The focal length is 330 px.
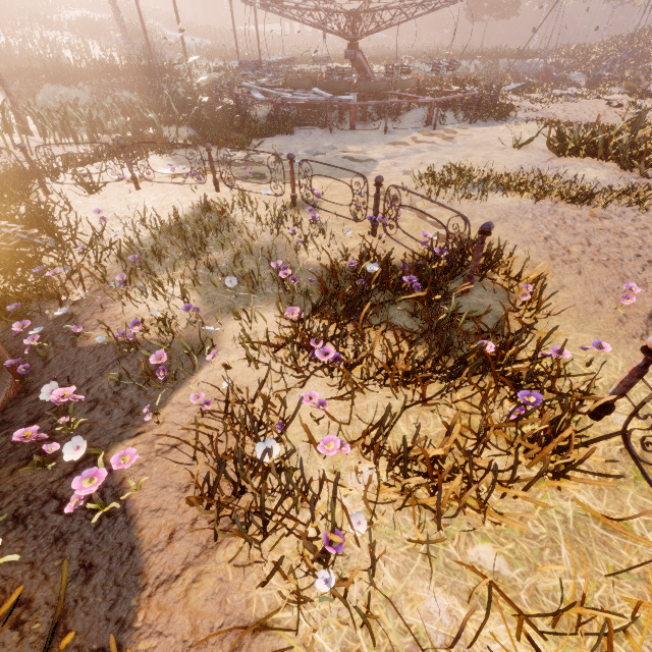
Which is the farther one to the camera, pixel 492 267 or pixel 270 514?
pixel 492 267

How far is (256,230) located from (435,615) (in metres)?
5.68

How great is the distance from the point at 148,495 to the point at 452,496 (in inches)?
86.1

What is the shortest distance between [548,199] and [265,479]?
25.2 ft

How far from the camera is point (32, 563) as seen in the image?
6.51 ft

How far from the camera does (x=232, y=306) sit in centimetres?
455

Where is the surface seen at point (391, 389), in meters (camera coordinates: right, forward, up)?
(0.60, 2.99, -0.58)

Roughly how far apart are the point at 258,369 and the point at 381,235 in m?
2.97

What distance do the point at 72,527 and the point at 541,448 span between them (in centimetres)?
329

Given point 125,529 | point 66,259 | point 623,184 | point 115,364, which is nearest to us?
point 125,529

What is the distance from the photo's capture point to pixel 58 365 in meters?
4.01

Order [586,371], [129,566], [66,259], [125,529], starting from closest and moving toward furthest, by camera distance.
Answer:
[129,566] < [125,529] < [586,371] < [66,259]

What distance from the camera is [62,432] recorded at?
2.92 metres

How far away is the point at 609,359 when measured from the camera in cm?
338

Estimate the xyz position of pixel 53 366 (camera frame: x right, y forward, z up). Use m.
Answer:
(-3.34, 4.00, -0.49)

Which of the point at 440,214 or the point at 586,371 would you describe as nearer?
the point at 586,371

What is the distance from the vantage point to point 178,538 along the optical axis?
2.13 m

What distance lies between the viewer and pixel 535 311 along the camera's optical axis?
12.4 feet

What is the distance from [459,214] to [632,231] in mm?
3926

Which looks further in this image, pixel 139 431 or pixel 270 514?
pixel 139 431

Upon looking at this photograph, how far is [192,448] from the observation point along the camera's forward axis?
278cm

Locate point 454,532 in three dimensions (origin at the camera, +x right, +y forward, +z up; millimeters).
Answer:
(801, 2027, -1283)

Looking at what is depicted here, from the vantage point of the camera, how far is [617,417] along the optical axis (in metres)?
2.84
